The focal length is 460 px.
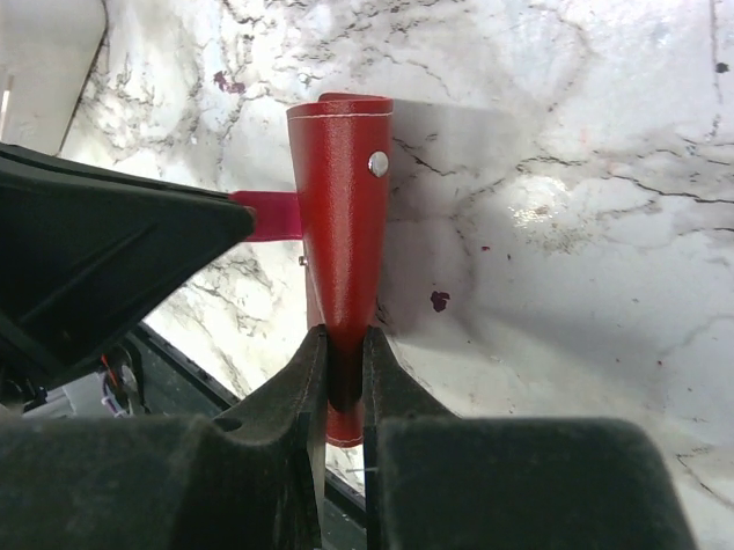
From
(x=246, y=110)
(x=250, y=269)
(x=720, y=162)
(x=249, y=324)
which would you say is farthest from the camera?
(x=249, y=324)

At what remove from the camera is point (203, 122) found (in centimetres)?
24.3

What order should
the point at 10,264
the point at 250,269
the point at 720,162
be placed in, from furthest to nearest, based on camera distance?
the point at 250,269 → the point at 10,264 → the point at 720,162

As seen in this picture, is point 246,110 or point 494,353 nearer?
point 494,353

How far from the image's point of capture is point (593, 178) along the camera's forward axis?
125mm

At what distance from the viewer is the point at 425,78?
0.149m

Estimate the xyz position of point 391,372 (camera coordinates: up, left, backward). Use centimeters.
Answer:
(-2.2, -0.6, -10.2)

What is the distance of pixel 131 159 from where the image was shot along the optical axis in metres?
0.316

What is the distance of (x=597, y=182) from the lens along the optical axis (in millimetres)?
124

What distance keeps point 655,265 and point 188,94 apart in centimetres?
23.4

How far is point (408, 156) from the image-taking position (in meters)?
0.163

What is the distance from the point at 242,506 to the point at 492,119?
126 mm

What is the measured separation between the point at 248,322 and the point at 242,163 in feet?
0.323

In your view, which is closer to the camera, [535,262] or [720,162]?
[720,162]

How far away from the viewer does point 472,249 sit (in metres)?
0.158

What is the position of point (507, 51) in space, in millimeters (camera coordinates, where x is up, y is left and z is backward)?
(64, -40, -129)

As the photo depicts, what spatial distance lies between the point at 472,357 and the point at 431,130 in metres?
0.085

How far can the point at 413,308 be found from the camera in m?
0.185

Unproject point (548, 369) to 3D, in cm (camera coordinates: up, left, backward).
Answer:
(-3.2, -6.1, -15.3)

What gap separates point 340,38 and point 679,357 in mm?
152

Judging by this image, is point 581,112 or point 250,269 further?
point 250,269

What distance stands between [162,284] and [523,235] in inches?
4.92

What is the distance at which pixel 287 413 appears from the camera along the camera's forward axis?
0.079 m
